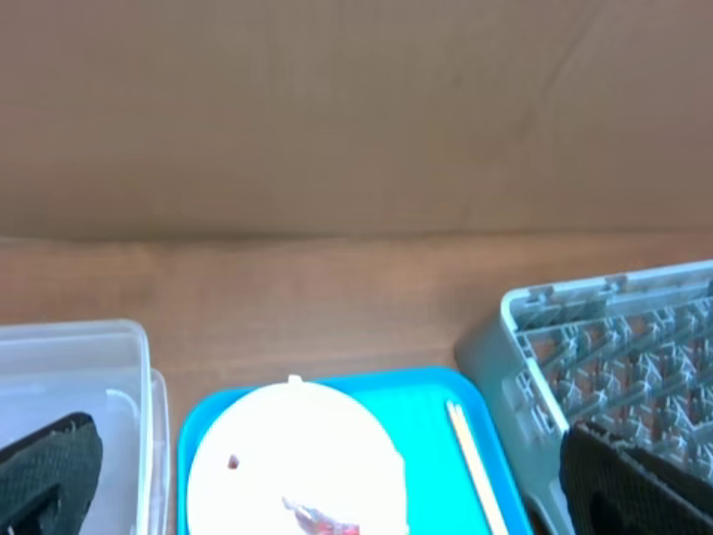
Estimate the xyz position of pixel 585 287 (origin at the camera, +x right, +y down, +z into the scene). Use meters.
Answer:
(0.234, 0.021, 0.504)

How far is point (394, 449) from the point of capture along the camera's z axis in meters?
0.45

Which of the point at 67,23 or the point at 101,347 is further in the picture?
the point at 101,347

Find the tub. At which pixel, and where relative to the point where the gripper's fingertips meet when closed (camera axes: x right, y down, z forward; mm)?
(5, 388), offset (-312, 75, 322)

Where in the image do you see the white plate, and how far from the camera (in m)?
(287,461), 0.437 m

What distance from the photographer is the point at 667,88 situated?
1.602ft

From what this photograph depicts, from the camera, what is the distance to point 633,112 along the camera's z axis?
1.667 feet

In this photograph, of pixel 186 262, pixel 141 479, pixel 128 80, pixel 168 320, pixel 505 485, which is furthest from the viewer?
pixel 186 262

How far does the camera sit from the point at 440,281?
60.2 centimetres

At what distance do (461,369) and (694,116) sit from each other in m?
0.37

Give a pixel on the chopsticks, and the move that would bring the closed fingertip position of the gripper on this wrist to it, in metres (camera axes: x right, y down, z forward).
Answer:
[473,468], offset (0.117, 0.160, 0.374)

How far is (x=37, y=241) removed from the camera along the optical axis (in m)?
0.52

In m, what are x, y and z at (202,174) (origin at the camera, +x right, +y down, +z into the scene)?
(-0.156, -0.094, 0.481)

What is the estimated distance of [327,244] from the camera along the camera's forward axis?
598 millimetres

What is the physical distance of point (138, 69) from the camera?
375mm

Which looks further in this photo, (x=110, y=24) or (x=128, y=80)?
(x=128, y=80)

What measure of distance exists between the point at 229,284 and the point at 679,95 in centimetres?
51.0

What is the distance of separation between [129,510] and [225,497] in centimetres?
7.7

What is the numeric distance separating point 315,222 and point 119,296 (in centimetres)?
23.3

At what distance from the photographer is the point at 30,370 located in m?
0.41
